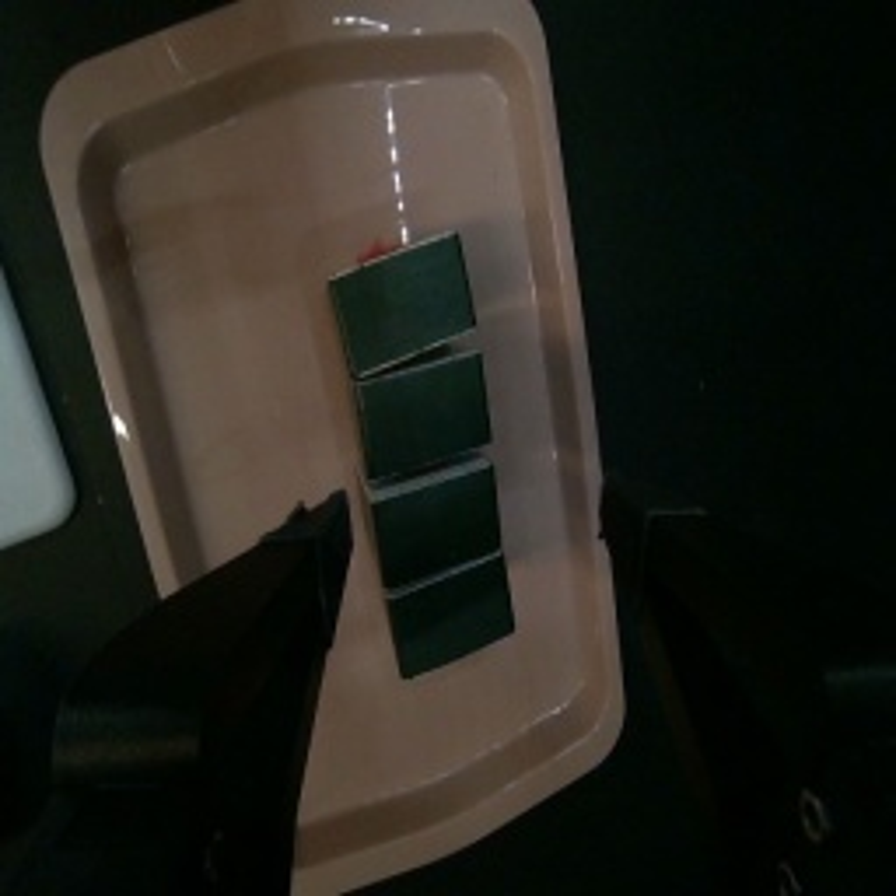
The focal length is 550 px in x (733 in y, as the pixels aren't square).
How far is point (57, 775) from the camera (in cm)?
7.0
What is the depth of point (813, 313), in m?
0.22
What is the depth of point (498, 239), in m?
0.19
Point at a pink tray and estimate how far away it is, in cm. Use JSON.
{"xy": [211, 211], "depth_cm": 17.1}
